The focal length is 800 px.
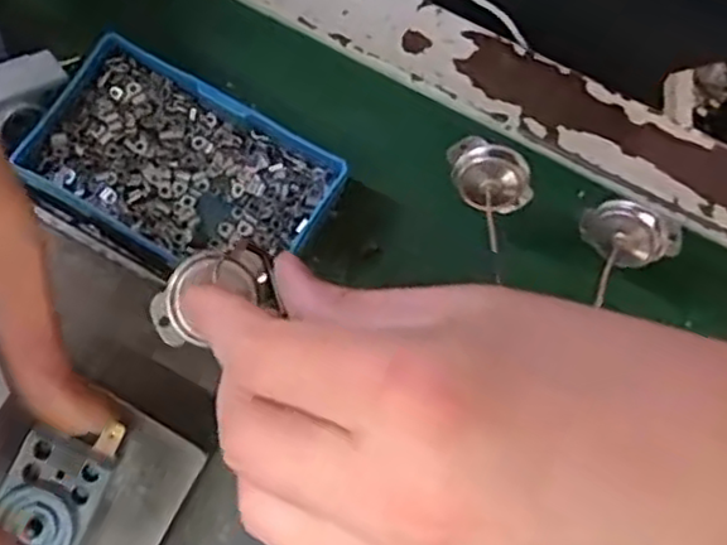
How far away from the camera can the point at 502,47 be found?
1.132 ft

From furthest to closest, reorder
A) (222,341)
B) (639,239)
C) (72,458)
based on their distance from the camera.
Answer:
1. (639,239)
2. (72,458)
3. (222,341)

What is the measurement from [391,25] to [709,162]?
14.2 cm

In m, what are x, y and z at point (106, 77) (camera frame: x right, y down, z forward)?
(-0.107, -0.081, 0.314)

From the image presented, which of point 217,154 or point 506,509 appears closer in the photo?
point 506,509

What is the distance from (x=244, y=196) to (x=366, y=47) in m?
0.085

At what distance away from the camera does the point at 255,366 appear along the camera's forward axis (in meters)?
0.187

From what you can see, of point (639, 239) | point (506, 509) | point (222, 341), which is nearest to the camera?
point (506, 509)

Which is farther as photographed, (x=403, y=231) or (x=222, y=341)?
(x=403, y=231)

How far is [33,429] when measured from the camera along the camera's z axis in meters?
0.238

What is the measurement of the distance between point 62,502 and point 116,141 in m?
0.148

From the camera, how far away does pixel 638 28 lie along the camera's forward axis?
42.5cm

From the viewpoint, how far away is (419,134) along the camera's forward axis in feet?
1.123

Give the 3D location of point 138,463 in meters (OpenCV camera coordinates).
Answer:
(-0.072, 0.060, 0.254)

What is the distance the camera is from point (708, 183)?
33.9cm

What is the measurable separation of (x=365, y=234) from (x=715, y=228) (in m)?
0.139

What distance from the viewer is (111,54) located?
314 mm

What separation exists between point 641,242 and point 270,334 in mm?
178

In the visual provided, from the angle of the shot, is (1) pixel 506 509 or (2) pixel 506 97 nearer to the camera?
(1) pixel 506 509

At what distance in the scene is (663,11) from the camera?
418 mm

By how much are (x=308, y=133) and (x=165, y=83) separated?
0.219 ft

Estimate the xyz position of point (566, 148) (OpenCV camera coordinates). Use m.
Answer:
(0.083, -0.053, 0.340)

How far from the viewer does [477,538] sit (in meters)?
0.178
